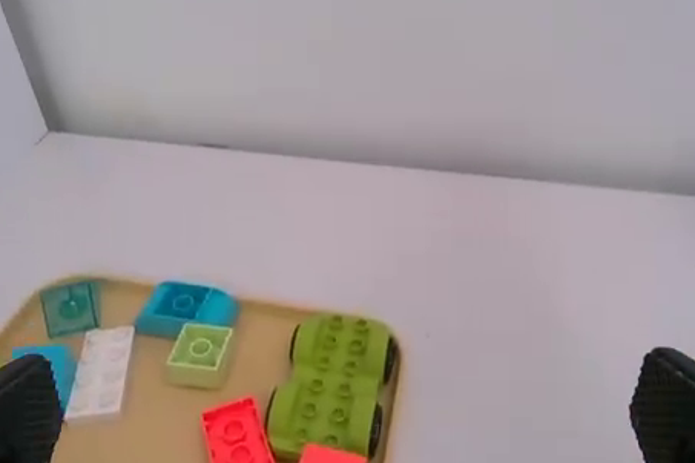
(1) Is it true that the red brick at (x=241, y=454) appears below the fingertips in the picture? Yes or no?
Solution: Yes.
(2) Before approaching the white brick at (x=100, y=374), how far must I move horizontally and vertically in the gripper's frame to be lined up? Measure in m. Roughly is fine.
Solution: In the gripper frame, pointing the fingers straight at the white brick at (x=100, y=374) calls for a shift of 0.15 m left and 0.20 m down.
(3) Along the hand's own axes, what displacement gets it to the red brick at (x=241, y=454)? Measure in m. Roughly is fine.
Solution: Using the gripper's own axes, the move from the fingertips to the red brick at (x=241, y=454) is 0.06 m left, 0.21 m down and 0.15 m forward.
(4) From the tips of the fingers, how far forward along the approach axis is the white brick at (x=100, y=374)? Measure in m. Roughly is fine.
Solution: The forward distance from the fingertips along the tool axis to the white brick at (x=100, y=374) is 0.20 m.
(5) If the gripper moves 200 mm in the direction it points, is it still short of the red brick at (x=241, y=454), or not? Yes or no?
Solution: no
